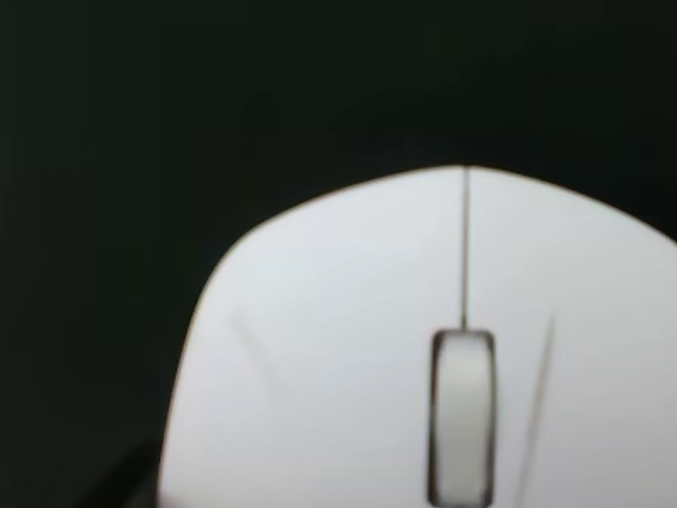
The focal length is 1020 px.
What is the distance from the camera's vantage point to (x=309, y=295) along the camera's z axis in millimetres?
108

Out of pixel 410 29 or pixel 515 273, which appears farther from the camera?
pixel 410 29

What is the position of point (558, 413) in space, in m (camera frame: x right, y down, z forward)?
(0.022, 0.016, 0.104)

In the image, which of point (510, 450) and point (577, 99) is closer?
point (510, 450)

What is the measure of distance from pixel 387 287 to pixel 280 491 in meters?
0.023

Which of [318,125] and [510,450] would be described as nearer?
[510,450]

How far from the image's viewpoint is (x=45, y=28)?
13.9 cm

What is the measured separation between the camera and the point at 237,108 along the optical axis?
0.457ft

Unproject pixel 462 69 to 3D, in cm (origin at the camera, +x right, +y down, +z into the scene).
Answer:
(1.7, -2.5, 13.8)

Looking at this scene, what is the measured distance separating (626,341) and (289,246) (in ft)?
0.121

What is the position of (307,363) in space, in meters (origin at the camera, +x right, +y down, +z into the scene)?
(-0.003, 0.011, 0.107)

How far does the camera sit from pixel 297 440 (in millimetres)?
105

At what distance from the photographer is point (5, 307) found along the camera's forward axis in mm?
145

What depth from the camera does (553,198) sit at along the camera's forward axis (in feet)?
0.357

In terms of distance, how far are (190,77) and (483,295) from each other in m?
0.055

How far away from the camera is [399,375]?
0.105m

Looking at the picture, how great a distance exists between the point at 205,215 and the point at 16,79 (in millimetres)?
30

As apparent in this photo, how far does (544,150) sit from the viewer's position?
0.139 meters

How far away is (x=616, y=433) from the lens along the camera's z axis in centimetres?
10.3

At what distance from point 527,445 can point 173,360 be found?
0.060 meters

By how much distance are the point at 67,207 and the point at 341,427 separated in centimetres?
5.8
